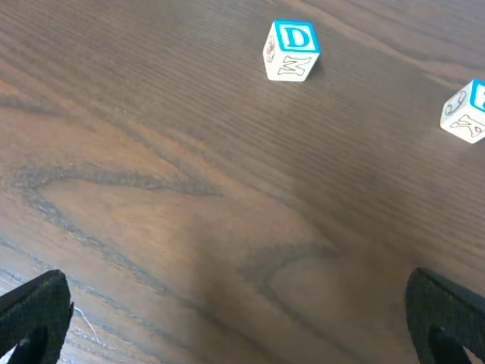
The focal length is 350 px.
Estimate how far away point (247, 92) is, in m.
0.249
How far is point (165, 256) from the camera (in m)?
0.191
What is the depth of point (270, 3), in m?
0.295
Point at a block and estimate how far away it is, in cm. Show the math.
Position in the image: (291, 52)
Endpoints: (291, 21), (291, 80)
Size in the image = 80 - 21 = 59 px
Real size ~ 4.0 cm
Distance from the camera = focal length * real size / size in the image = 350 * 4.0 / 59 = 23.7 cm
